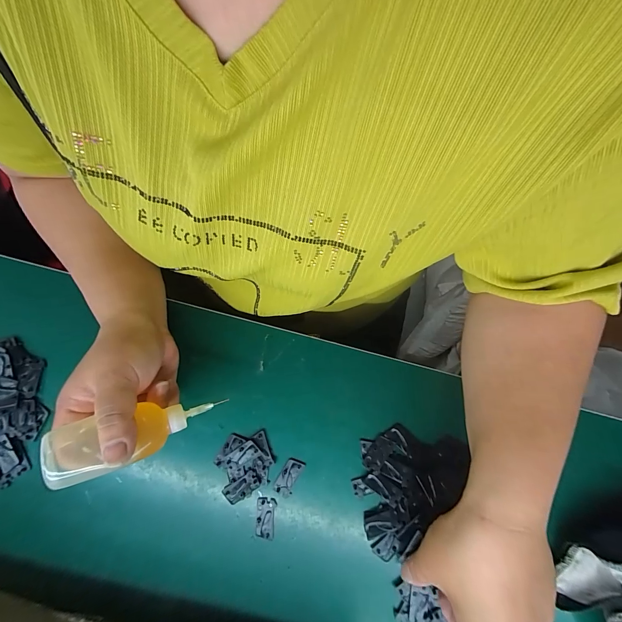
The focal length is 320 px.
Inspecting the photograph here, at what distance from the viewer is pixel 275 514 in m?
0.30

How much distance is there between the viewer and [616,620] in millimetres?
254

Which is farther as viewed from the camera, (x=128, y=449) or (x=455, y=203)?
(x=128, y=449)

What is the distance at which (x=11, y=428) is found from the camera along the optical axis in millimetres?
308

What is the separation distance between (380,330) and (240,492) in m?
0.29

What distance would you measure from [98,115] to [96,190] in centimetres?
5.0

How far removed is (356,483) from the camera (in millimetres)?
299

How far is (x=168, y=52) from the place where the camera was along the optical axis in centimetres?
16.1

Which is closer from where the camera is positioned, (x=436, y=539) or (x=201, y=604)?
(x=436, y=539)

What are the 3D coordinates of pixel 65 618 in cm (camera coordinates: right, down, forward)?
(-20.3, 25.4, 26.2)

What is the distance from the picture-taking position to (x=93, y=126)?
0.18 m

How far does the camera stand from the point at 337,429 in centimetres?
31.4

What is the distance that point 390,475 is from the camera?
29.2 cm

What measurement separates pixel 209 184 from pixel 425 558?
0.30m

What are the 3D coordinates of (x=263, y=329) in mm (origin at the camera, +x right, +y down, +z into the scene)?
(-50, 20, 330)

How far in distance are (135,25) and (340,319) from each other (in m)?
0.38

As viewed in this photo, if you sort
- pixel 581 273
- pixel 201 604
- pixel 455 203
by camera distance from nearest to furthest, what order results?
pixel 455 203, pixel 581 273, pixel 201 604

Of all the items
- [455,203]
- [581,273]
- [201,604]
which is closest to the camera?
[455,203]

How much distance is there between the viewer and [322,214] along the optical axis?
0.19 meters

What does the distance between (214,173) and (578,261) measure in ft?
0.78

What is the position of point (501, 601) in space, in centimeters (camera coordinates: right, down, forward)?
(11.7, 17.9, 19.5)

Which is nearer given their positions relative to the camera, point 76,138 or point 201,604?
point 76,138

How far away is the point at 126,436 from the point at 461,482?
279 millimetres
